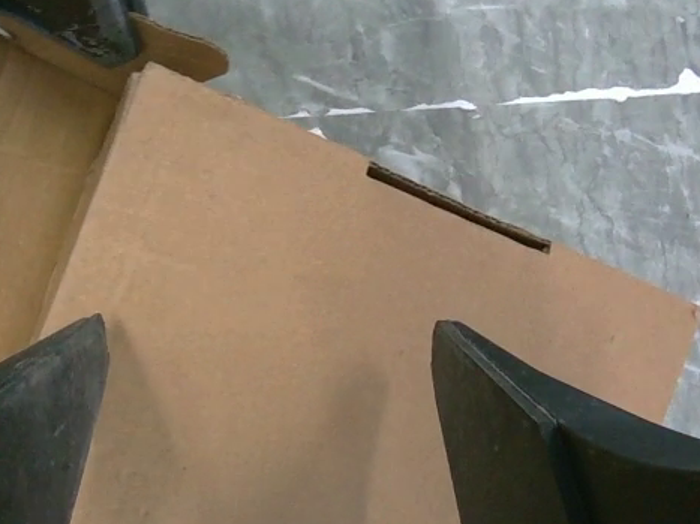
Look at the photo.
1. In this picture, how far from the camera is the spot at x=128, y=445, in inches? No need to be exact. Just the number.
6
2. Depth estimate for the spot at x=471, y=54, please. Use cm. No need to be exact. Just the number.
25
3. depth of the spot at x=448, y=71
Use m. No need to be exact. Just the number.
0.24
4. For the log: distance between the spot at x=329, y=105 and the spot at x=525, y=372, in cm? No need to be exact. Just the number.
15
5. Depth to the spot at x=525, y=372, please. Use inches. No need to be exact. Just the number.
4
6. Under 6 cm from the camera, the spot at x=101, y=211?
no
